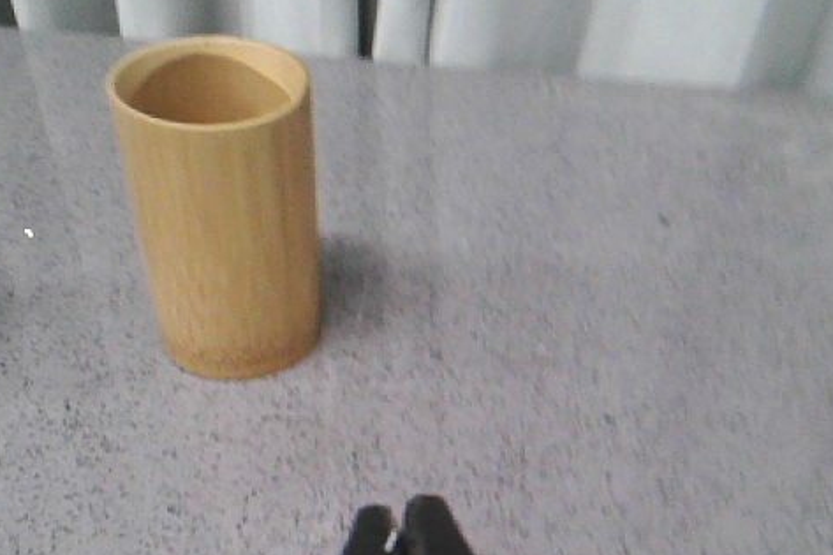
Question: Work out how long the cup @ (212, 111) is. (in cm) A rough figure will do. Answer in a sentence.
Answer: I make the cup @ (212, 111) about 15cm.

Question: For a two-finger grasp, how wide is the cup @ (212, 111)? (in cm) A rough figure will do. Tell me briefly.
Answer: roughly 7cm

